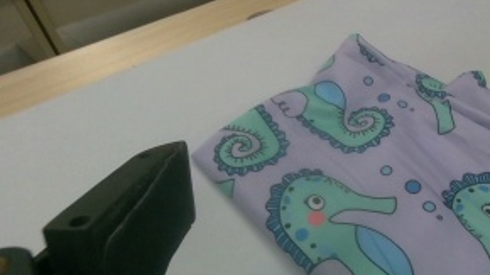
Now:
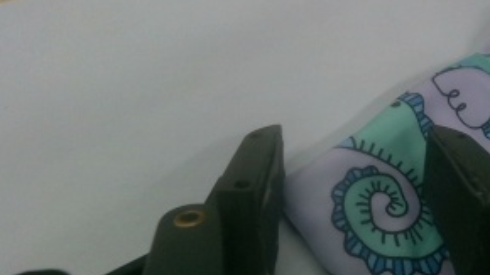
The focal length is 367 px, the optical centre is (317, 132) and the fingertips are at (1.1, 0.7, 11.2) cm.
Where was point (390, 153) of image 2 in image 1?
[244, 127]
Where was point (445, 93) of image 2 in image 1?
[277, 103]
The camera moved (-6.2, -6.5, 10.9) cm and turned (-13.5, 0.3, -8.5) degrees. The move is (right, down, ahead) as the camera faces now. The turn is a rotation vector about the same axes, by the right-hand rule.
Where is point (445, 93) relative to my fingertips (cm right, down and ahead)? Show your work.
Match in image 1: (277, 103)
Lens distortion: small
With the camera's turn undone = (277, 103) rotated by (13.5, -0.3, 8.5) degrees = (285, 7)
Shift in x = 285 - 445 = -160 px
Pixels from centre = 285 - 317 = -32 px
Depth = (focal length · move right - pixels from centre · move ahead) / shift = (367 · (-6.2) - (-32) · 10.9) / (-160) = (-2275.4 - (-348.8)) / (-160) = -1926.6 / (-160) = 12.0 cm
Right of the camera = (x - centre x) · depth / focal length = (445 - 317) · 12.0 / 367 = 4.2 cm
Down from the camera = (y - centre y) · depth / focal length = (93 - 132) · 12.0 / 367 = -1.3 cm
Offset = (right, down, depth) - fingertips = (4.2, -1.3, 12.0) - (1.1, 0.7, 11.2) = (3.1, -2.0, 0.8) cm
Between the fingers? maybe
